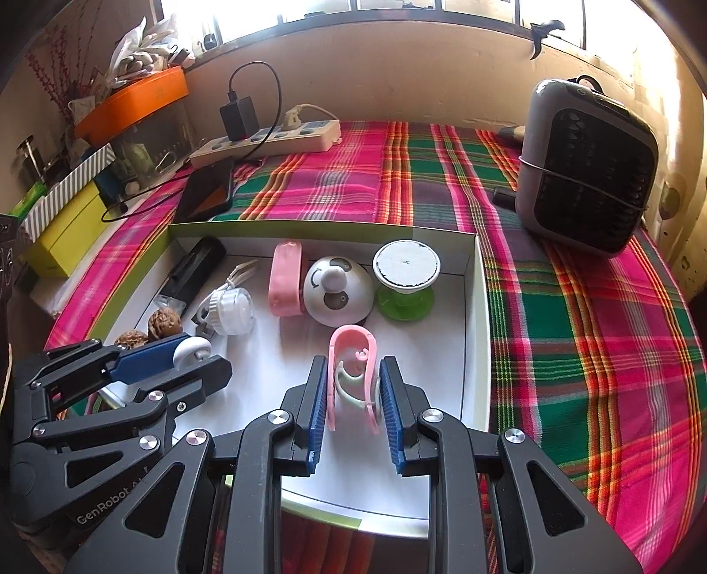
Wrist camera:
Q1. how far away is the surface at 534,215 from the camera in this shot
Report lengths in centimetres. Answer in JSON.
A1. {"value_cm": 16.9}

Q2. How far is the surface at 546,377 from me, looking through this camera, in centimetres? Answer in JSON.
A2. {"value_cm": 11.8}

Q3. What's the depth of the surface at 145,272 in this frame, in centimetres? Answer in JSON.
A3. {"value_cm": 17.7}

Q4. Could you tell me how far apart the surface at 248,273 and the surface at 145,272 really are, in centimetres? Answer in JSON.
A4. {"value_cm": 9.9}

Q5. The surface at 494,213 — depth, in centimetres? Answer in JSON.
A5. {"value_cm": 20.5}

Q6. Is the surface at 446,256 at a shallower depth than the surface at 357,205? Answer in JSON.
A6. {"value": true}

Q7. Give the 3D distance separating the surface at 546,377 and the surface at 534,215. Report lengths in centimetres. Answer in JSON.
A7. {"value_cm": 12.3}

